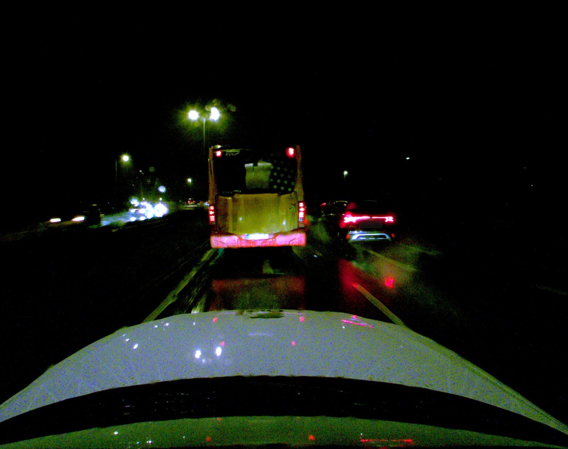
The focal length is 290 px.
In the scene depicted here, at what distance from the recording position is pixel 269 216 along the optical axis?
23.8ft

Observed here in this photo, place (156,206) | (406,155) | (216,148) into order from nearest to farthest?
(216,148)
(406,155)
(156,206)

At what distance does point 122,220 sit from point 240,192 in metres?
5.16

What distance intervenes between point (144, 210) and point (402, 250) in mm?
37140

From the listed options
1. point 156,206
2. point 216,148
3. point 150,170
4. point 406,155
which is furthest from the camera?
point 150,170

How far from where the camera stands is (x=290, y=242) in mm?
7385

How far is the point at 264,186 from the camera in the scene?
721 centimetres

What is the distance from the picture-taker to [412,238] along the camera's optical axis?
16.9 feet

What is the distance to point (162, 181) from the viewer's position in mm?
53002

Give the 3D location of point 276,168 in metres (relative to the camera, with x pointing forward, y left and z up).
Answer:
(7.19, 0.18, 1.39)

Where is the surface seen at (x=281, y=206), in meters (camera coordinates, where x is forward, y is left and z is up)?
(7.29, 0.05, 0.44)

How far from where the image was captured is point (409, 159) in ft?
103

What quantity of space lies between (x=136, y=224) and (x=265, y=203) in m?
5.08

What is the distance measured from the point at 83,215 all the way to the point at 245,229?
1618 centimetres

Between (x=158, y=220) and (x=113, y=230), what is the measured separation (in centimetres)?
447

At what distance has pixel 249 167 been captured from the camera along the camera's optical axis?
7.14 m

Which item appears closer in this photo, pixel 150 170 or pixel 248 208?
pixel 248 208

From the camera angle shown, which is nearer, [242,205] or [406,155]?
[242,205]

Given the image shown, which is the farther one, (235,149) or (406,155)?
(406,155)

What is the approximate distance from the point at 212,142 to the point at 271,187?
1.86m

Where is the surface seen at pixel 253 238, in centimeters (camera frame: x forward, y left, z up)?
(732, 76, -35)

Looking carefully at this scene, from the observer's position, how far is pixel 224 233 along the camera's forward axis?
7184 mm

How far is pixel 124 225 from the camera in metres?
8.76
